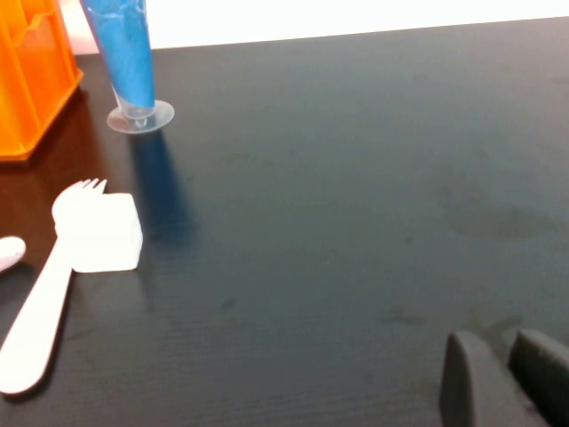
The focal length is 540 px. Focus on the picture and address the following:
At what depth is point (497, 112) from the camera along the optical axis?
41.6cm

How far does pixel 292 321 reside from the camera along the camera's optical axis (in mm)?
258

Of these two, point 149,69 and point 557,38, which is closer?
point 149,69

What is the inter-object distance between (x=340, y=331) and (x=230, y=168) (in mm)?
156

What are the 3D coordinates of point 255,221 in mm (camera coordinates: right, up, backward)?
(-16, 3, -319)

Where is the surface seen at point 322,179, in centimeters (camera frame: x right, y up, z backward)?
(2.6, 3.0, -35.2)

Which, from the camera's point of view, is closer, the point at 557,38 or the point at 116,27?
the point at 116,27

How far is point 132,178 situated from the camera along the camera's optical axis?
35.9 cm

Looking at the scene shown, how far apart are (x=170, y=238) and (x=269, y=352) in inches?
3.94

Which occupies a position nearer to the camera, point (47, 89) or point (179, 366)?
point (179, 366)

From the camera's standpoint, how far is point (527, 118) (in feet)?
1.34

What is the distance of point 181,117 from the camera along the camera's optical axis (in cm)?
42.5

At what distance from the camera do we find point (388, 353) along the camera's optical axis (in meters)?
0.24

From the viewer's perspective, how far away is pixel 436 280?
0.28 metres

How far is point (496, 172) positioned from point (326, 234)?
12.8 centimetres

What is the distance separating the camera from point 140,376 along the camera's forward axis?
23.7 centimetres

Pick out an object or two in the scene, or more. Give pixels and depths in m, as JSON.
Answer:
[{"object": "pink fork", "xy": [44, 285], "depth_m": 0.276}, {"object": "holder", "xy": [27, 80], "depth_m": 0.375}]

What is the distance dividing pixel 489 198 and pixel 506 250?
47 mm
